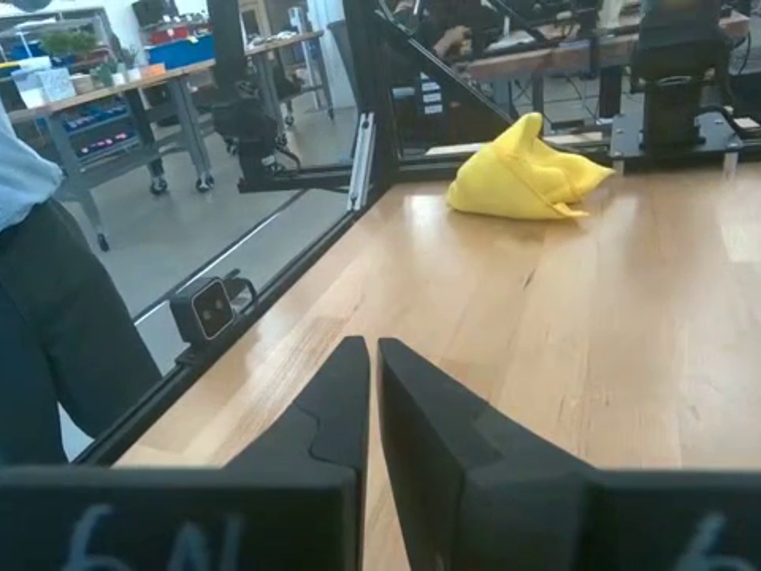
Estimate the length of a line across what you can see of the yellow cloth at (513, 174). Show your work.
Real size ≈ 12.0 cm
Edge pixels: (480, 149), (567, 216)
Size in the image = sqrt((567 - 480)^2 + (216 - 149)^2) = 110 px
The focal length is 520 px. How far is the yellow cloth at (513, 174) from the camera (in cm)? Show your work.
Distance = focal length * real size / size in the image = 520 * 12.0 / 110 = 56.7 cm
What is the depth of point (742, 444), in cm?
26.7
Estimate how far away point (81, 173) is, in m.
3.56
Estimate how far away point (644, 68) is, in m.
0.58
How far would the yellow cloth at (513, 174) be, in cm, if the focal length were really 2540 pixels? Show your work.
Distance = focal length * real size / size in the image = 2540 * 12.0 / 110 = 277.1 cm
